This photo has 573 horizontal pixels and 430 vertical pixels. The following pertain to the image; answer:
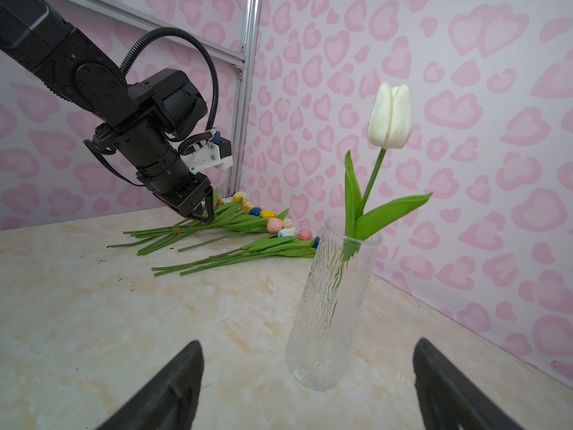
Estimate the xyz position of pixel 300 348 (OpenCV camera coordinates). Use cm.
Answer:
(1.9, 15.6, 30.1)

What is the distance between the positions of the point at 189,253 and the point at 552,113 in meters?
0.692

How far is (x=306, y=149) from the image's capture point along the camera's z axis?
2.256 feet

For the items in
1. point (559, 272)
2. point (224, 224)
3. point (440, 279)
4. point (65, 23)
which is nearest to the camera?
point (65, 23)

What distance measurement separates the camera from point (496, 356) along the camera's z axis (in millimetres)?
400

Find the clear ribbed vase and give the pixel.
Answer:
(331, 305)

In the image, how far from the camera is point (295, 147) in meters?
0.710

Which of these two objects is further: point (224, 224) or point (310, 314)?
point (224, 224)

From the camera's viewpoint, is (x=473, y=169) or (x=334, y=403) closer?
(x=334, y=403)

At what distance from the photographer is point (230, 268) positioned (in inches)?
19.28

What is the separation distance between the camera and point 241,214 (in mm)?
653

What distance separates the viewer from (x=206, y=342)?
0.340 metres

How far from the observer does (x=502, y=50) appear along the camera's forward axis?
0.392 metres

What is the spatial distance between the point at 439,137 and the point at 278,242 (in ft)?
1.311

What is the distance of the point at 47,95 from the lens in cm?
51.6

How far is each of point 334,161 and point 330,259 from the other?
1.400 feet

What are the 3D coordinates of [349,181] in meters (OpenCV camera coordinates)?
(0.062, -0.030, 0.228)

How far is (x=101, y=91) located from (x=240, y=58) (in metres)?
0.557
